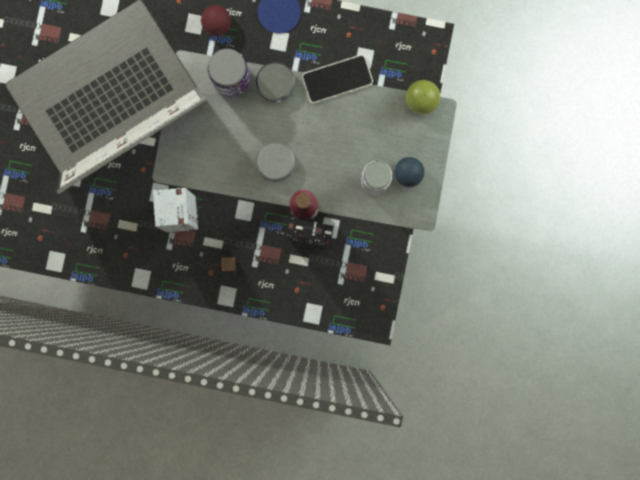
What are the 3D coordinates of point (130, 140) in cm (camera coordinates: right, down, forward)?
(-39.2, -20.6, 262.1)

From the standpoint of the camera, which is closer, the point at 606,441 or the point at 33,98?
the point at 33,98

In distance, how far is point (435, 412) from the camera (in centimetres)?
363.4

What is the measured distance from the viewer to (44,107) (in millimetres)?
2788

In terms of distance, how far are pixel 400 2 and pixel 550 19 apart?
1.443 ft

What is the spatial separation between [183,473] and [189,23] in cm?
141.3

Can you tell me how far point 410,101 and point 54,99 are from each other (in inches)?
30.79

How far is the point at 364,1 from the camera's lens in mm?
3694

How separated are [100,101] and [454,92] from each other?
1.255 m

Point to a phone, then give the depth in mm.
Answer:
(337, 79), 2794 mm

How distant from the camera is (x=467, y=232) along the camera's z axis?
3.660 metres

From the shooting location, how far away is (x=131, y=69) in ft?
9.161

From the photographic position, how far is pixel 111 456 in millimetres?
3630

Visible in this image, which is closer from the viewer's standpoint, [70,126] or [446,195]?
[70,126]

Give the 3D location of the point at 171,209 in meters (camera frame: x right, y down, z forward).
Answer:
(-0.303, -0.062, 2.584)

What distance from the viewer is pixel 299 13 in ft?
9.208

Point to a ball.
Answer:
[409,172]

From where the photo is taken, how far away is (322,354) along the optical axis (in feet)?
11.953
